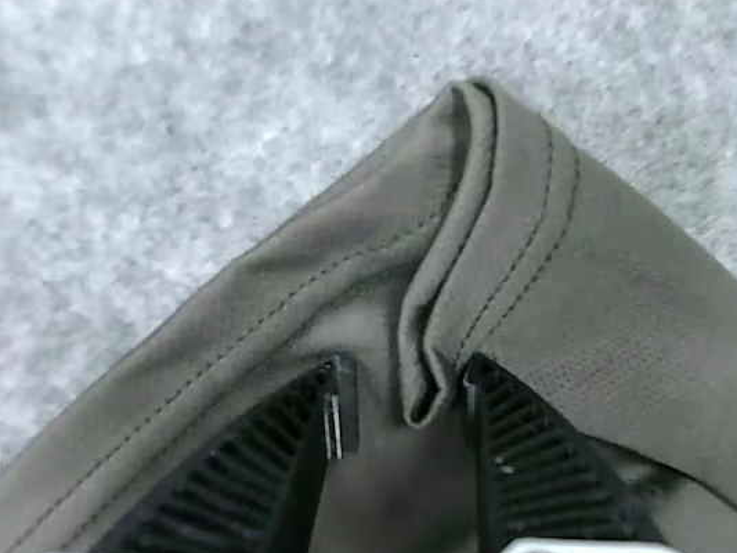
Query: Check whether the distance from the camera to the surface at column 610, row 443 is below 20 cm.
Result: yes
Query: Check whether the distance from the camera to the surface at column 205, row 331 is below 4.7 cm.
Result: no
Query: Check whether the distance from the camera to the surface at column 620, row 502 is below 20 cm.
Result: yes
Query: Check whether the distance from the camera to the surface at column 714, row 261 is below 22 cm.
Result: yes
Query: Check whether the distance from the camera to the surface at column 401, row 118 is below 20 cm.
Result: yes
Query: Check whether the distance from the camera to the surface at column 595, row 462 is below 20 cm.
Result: yes
